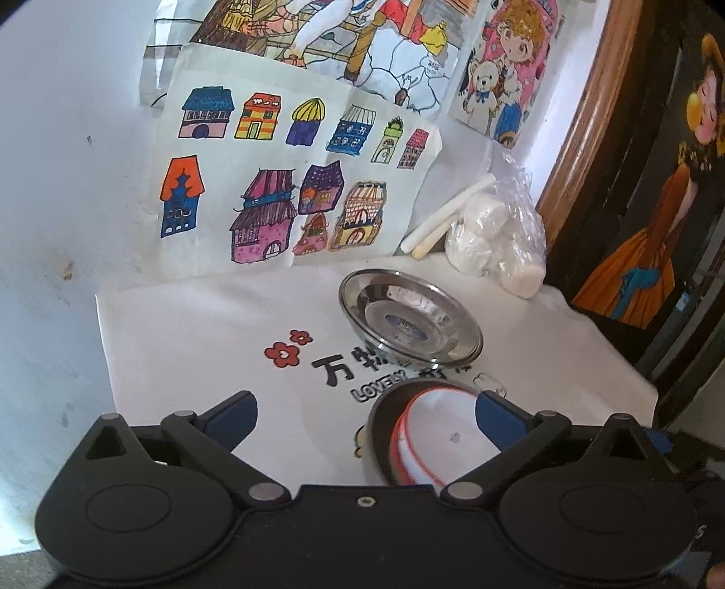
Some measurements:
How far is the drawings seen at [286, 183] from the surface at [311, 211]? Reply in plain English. Measured in 3D, the distance from the drawings seen at [286, 183] to the surface at [311, 211] is 5.3 centimeters.
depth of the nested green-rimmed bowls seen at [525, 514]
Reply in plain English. The camera can't see the nested green-rimmed bowls from here.
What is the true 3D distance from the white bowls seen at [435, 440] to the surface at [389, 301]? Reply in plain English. The Euclidean distance from the white bowls seen at [435, 440] to the surface at [389, 301] measures 21.4 centimeters.
